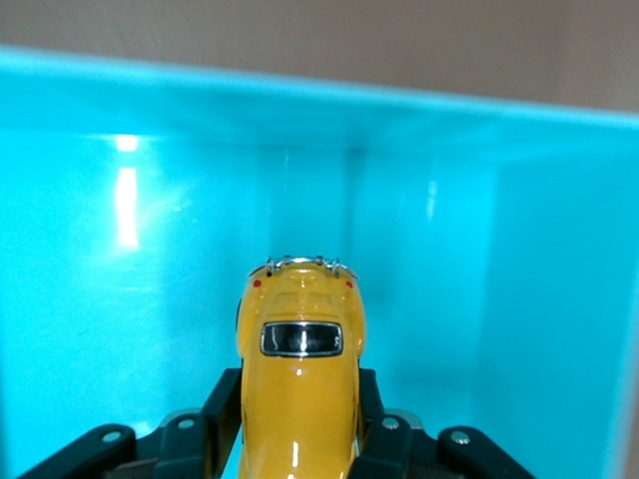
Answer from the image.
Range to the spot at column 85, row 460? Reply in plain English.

The distance between the lens and the spot at column 85, row 460 is 9.7 cm.

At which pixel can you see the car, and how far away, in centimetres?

column 300, row 370, 11.7 cm

